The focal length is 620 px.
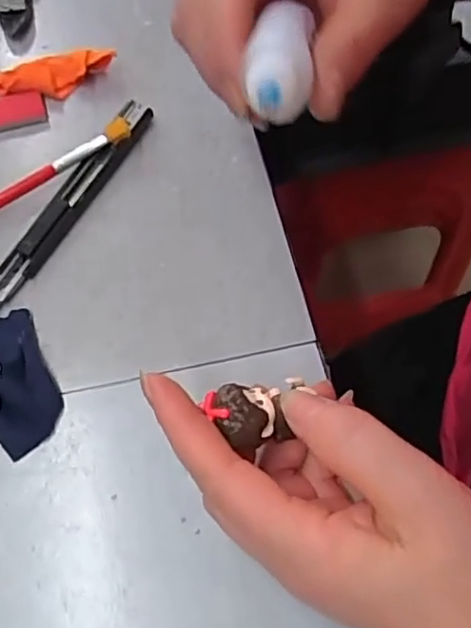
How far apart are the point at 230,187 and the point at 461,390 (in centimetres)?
20.2

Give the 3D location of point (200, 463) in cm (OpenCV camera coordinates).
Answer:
(-1.2, 5.1, 19.9)

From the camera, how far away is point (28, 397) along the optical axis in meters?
0.271

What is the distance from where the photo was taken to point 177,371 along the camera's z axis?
0.288 meters

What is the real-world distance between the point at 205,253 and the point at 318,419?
137 millimetres

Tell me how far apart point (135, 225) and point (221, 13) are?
0.413 feet

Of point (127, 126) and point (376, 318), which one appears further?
point (376, 318)

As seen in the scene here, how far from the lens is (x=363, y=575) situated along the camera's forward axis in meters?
0.182

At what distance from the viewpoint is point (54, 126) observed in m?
0.365

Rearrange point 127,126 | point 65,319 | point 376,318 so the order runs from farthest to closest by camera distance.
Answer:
point 376,318 > point 127,126 > point 65,319

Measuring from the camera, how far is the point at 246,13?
22.7 centimetres

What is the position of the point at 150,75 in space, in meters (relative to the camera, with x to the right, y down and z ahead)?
(-0.049, -0.133, 0.372)

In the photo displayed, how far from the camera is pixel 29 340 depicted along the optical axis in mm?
287

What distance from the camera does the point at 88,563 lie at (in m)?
0.245

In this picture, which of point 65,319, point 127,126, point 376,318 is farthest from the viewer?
point 376,318

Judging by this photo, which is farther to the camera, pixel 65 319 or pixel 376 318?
pixel 376 318

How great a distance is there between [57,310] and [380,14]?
7.29 inches

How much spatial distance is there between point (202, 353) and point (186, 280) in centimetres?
4.2

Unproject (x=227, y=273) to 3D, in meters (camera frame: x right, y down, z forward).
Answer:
(-0.004, -0.018, 0.314)

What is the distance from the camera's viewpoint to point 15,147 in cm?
35.9

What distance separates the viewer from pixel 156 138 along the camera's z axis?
13.90 inches

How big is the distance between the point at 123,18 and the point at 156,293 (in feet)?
0.637
